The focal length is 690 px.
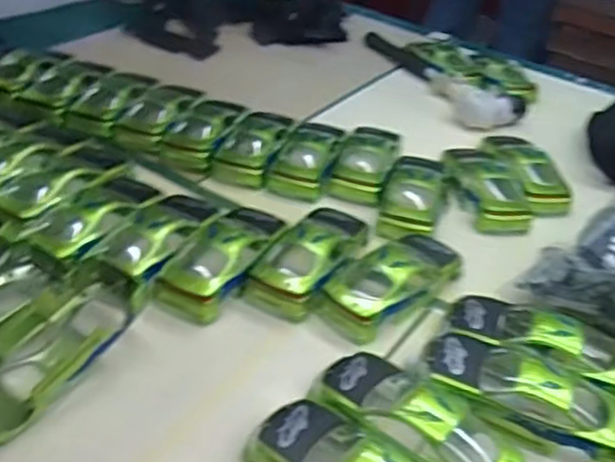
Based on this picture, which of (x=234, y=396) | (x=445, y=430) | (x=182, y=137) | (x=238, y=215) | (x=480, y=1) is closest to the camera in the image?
(x=445, y=430)

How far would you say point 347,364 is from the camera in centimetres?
43.3

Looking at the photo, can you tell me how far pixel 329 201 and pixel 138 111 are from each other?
0.686 ft

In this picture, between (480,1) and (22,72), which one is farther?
(480,1)

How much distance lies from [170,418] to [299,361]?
0.09 metres

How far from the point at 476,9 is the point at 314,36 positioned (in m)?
1.28

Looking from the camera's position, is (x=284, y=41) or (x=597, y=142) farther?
(x=284, y=41)

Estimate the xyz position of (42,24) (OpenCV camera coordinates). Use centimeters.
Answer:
(-34.1, -26.6, 90.0)

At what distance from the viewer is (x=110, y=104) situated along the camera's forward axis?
683 millimetres

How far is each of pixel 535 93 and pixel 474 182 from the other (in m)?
0.26

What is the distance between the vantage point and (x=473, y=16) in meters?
2.04

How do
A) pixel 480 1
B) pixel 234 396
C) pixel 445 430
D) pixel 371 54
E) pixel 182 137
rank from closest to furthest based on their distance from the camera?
pixel 445 430 → pixel 234 396 → pixel 182 137 → pixel 371 54 → pixel 480 1

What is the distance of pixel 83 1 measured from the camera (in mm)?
940

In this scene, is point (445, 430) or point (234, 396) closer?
point (445, 430)

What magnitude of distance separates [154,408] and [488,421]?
0.658 feet

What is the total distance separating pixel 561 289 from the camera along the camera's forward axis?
1.626ft

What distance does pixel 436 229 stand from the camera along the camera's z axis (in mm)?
599

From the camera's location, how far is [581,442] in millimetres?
404

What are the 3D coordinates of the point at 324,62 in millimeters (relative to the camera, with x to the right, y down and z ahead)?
(22, -210, 865)

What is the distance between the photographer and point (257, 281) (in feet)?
1.61

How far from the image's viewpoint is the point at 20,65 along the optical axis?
710mm

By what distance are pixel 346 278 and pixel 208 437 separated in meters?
0.17

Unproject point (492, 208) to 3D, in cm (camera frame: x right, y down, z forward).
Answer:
(16.1, -2.0, 59.9)
